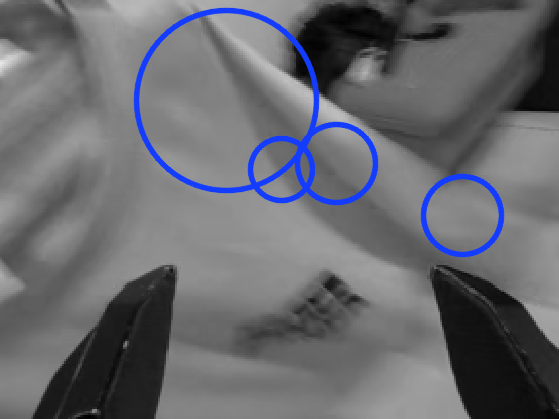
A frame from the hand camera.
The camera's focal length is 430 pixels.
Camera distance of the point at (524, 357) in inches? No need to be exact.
In this image, the depth of the point at (524, 357) is roughly 3 in.
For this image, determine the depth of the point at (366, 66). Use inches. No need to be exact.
The camera depth at the point at (366, 66) is 38 in.
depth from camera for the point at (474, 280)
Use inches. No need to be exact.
Relative to the camera, the point at (474, 280) sits at a depth of 4 in.
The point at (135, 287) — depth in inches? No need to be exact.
The range from the camera to the point at (135, 287) is 4 in.
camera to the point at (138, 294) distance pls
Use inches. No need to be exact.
The depth of the point at (138, 294) is 4 in.
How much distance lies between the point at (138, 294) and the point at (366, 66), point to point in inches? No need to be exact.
The real-world distance between the point at (138, 294) and the point at (366, 66) is approximately 37 in.
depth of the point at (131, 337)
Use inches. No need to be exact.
Seen from the camera, the point at (131, 337) lies at a depth of 3 in.
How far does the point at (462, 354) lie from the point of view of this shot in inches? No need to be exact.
As far as I can tell, the point at (462, 354) is 4 in from the camera.
